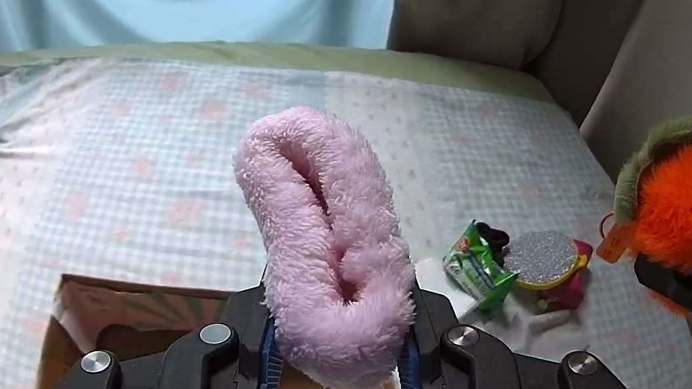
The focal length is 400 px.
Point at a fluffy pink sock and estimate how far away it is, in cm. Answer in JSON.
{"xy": [338, 281], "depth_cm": 8.7}
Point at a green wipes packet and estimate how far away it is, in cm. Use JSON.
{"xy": [472, 264], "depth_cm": 45.0}
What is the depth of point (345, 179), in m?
0.10
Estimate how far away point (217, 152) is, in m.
0.59
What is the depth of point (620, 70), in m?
0.80
